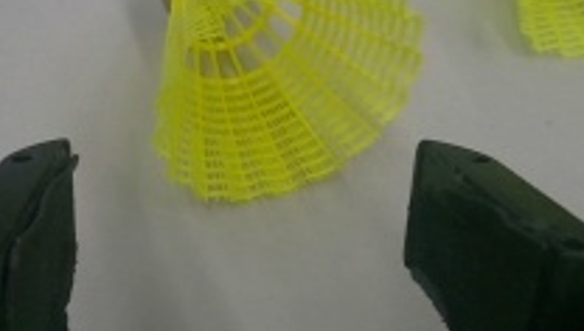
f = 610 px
I need to know which of the surface at (x=481, y=15) and the surface at (x=318, y=194) is farther from the camera.
The surface at (x=481, y=15)
Would you say the surface at (x=453, y=82) is behind the surface at (x=388, y=287), depth-wise, from the camera's view?
Yes
Estimate how far from the lens the surface at (x=355, y=225) is.
16.3 cm
Depth check: which is nearer the camera, the surface at (x=102, y=270) or the surface at (x=237, y=68)?
The surface at (x=102, y=270)
